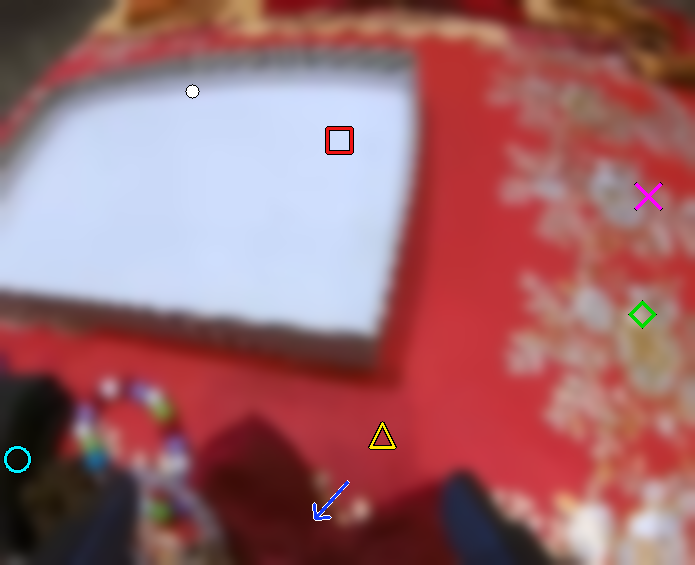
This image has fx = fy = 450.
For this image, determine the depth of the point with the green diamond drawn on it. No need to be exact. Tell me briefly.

21 cm, roughly.

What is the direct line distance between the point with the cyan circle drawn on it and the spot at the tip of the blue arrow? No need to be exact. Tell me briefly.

Somewhere around 14 cm.

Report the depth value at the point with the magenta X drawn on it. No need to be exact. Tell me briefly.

Looks like 26 cm.

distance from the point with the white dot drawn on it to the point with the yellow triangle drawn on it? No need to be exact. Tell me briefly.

About 31 cm.

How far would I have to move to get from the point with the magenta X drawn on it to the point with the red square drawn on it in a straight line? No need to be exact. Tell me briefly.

Close to 22 cm.

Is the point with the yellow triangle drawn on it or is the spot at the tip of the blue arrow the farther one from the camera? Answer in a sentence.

That would be the point with the yellow triangle drawn on it.

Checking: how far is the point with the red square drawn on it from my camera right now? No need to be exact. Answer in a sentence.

It's roughly 28 cm from the lens.

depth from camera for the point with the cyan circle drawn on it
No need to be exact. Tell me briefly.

Roughly 16 cm from the viewpoint.

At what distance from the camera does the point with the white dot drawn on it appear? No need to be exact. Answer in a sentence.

The point with the white dot drawn on it sits about 34 cm away.

